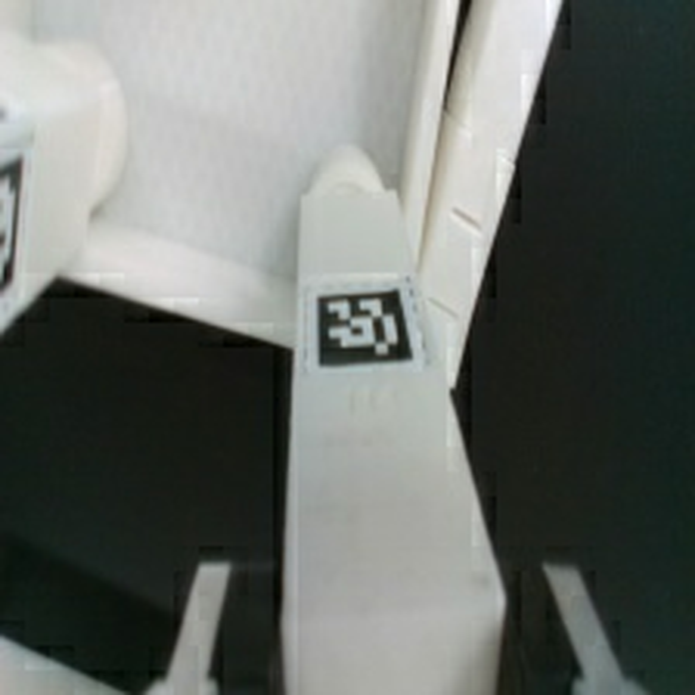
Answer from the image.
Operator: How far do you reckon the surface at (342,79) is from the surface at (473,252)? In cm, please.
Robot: 6.3
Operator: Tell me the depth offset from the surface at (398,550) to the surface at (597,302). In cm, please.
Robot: 13.9
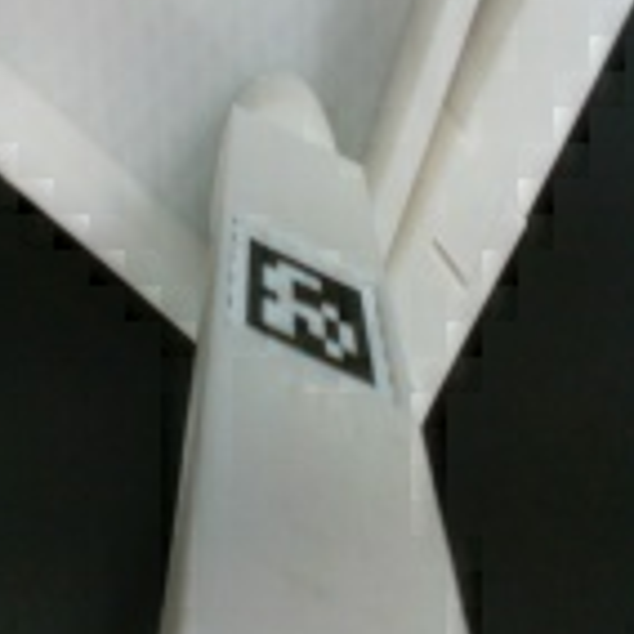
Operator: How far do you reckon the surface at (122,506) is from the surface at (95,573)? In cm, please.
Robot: 1.7
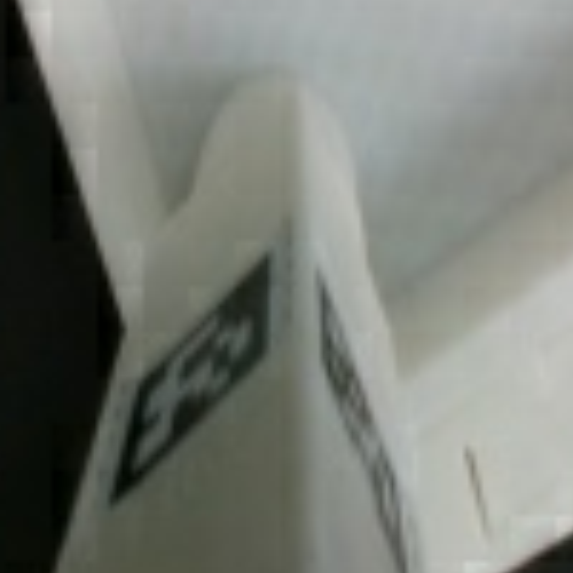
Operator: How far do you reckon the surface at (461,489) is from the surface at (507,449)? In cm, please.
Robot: 0.9
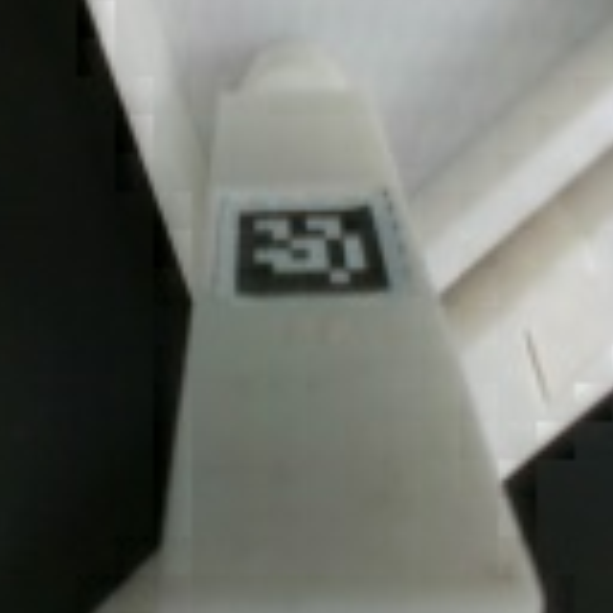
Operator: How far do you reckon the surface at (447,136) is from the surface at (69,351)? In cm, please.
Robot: 10.2
